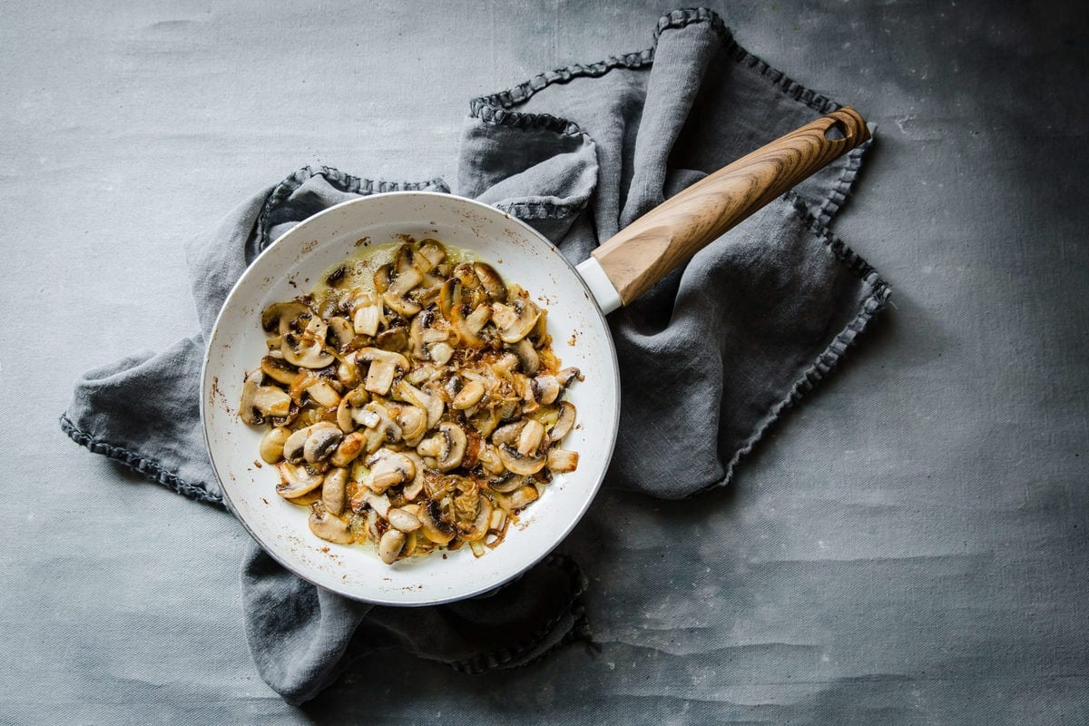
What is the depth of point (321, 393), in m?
0.77
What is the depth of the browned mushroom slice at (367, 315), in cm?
77.5
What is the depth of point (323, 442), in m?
0.76
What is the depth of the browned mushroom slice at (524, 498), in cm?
78.0
